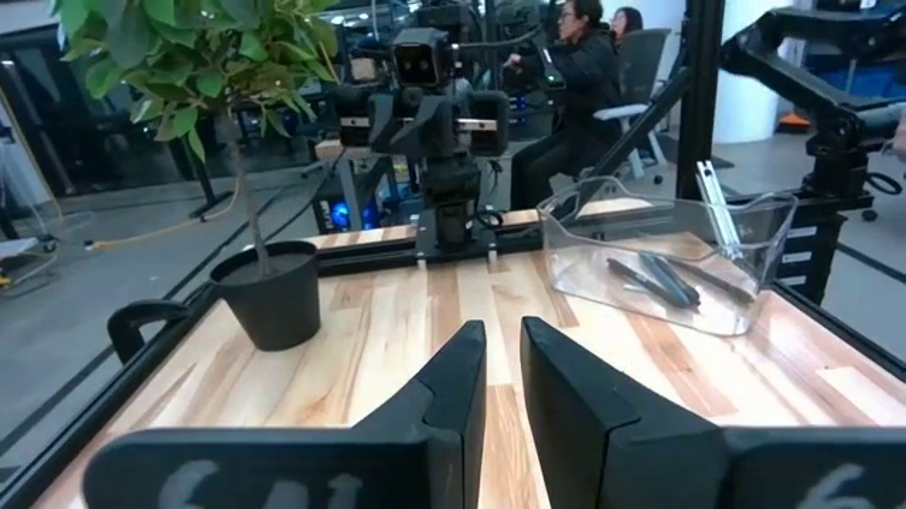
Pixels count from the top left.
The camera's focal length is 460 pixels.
[INFO] gripper approach offset of the pens seen at (x=671, y=284): 0.341 m
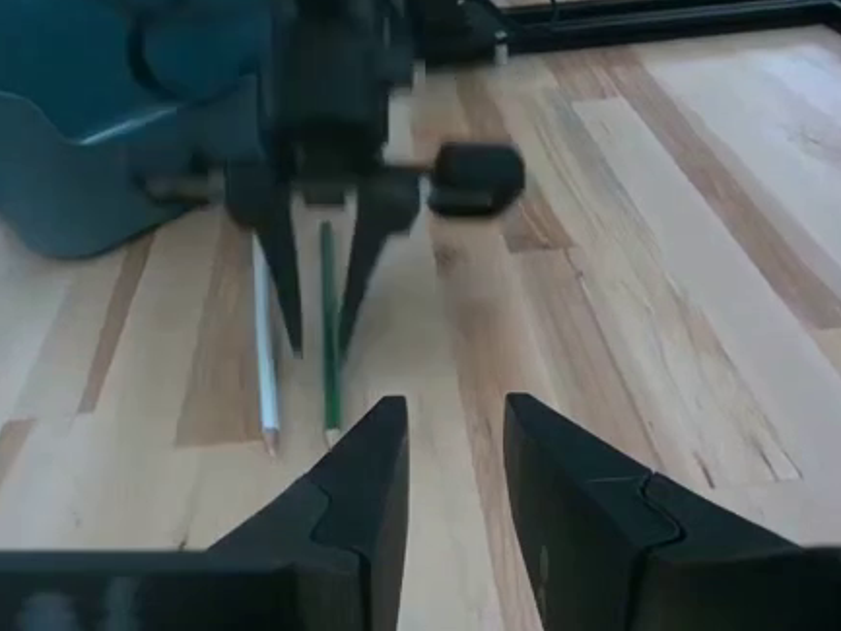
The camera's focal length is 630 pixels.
[INFO] gripper approach offset of the pale pencil seen at (x=263, y=334): 0.213 m
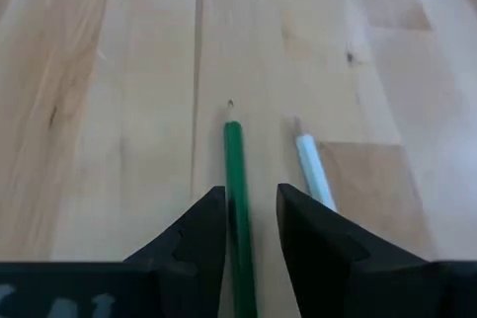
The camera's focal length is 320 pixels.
[INFO] gripper approach offset of the pale pencil seen at (x=311, y=169): 0.016 m
